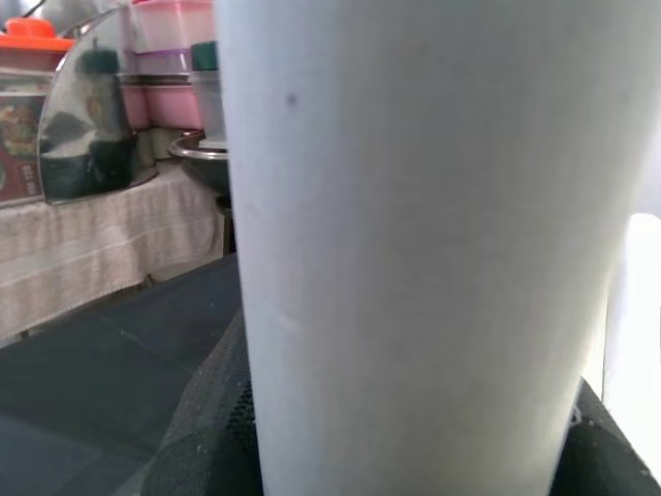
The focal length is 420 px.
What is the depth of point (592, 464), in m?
0.06
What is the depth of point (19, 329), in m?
0.73
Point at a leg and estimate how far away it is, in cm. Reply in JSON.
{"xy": [434, 249], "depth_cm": 4.6}
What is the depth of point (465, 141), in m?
0.04
